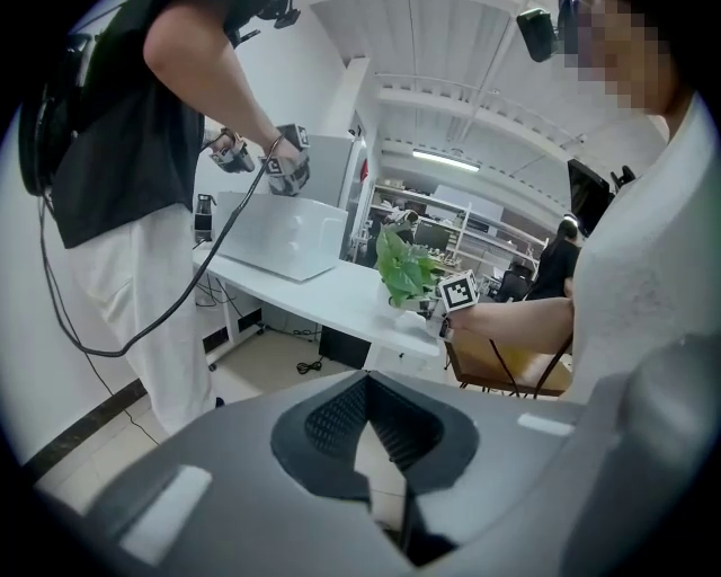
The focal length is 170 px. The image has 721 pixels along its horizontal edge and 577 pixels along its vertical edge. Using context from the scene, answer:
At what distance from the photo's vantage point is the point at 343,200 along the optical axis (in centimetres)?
94.1

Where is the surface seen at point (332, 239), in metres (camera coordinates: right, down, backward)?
(-0.121, -0.182, -0.619)

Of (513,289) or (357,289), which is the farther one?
(513,289)

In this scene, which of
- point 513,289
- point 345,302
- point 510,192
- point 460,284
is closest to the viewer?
point 460,284

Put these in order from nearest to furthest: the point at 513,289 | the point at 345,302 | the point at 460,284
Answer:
the point at 460,284 → the point at 345,302 → the point at 513,289

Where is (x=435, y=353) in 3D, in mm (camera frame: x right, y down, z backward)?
(155, 144, -349)

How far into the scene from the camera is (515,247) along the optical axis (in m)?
3.040

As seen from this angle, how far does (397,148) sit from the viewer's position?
114.35 inches

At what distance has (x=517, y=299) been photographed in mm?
1896

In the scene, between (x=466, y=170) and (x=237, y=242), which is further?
(x=466, y=170)

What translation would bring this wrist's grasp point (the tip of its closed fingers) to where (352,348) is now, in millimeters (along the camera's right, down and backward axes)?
(-97, 355, -998)

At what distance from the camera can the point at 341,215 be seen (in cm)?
63.5

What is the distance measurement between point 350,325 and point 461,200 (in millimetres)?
4247

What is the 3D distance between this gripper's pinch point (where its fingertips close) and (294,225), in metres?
0.459

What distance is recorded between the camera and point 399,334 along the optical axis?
0.384m

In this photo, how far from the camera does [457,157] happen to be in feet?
8.573

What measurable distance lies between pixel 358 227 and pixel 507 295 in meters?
2.722

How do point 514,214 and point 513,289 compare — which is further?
point 514,214

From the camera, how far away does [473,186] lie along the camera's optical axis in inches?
116.47

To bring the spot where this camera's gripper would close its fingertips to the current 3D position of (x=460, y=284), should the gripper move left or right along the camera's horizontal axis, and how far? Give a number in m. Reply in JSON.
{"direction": "right", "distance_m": 0.204}

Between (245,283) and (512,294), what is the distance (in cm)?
282.5

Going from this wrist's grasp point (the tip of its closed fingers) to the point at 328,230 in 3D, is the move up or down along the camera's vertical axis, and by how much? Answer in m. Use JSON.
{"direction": "up", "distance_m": 0.254}

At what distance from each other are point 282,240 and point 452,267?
2404 mm

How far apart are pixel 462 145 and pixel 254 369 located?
401.8 cm

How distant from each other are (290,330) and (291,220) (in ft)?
3.445

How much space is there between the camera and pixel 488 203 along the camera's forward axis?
3.182 meters

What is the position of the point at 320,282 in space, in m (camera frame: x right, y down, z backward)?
(-0.146, -0.019, -0.544)
